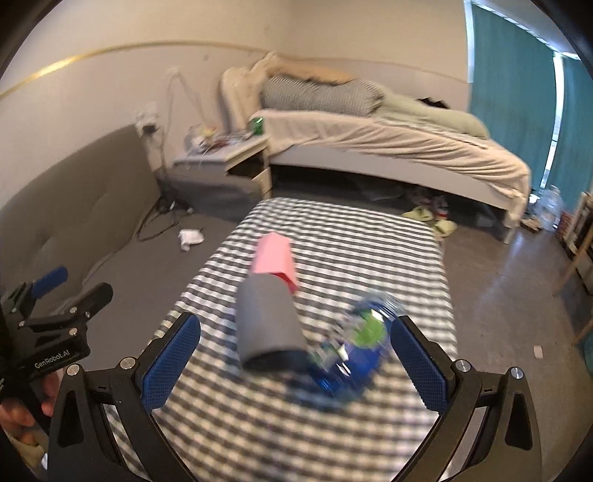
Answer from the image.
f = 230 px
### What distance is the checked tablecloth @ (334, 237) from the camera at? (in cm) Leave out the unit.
41.0

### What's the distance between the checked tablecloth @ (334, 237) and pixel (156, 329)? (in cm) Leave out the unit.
48.6

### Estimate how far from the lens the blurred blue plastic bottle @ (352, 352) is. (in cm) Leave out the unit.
17.6

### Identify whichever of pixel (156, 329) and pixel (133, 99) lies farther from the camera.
pixel (133, 99)

